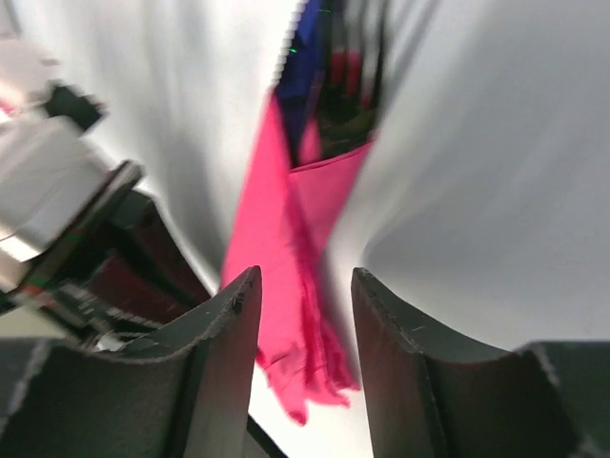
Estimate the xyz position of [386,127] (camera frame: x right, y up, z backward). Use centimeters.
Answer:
(2.5, 3.3, -11.8)

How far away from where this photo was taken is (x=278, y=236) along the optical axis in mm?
166

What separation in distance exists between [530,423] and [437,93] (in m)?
0.090

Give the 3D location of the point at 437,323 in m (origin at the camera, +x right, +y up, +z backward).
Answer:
(0.031, -0.022, -0.090)

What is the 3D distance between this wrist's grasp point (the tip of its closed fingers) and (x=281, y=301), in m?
0.046

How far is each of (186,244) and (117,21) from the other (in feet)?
0.453

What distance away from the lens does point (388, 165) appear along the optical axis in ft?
0.409

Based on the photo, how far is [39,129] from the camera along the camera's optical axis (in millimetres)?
111

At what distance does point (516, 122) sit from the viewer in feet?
0.307

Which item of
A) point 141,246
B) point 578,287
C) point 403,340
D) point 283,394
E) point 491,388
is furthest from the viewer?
point 283,394

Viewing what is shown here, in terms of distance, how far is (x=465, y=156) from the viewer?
106mm

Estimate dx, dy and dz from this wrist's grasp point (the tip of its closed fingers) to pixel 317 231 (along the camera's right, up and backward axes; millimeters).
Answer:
(5, 17, -4)

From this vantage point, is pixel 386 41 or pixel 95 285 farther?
pixel 95 285

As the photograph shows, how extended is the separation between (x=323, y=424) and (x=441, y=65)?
23.7 centimetres

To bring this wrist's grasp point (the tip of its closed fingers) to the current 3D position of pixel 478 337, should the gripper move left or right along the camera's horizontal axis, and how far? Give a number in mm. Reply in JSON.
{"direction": "right", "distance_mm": 62}

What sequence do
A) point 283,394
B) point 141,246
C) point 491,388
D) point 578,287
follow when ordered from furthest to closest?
1. point 283,394
2. point 141,246
3. point 578,287
4. point 491,388

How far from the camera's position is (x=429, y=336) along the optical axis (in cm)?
8.1

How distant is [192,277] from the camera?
212mm

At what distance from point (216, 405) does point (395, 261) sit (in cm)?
8.7

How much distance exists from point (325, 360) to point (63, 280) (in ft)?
0.400

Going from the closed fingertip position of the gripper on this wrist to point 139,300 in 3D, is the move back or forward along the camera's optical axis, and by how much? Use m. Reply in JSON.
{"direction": "forward", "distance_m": 0.029}

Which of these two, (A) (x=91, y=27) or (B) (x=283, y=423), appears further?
(B) (x=283, y=423)

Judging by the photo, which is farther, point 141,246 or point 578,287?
point 141,246

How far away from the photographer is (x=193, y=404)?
6.3 centimetres

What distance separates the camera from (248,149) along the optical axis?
0.555ft

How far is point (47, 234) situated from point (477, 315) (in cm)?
14.2

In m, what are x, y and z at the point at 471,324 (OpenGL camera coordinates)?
(0.058, -0.033, -0.132)
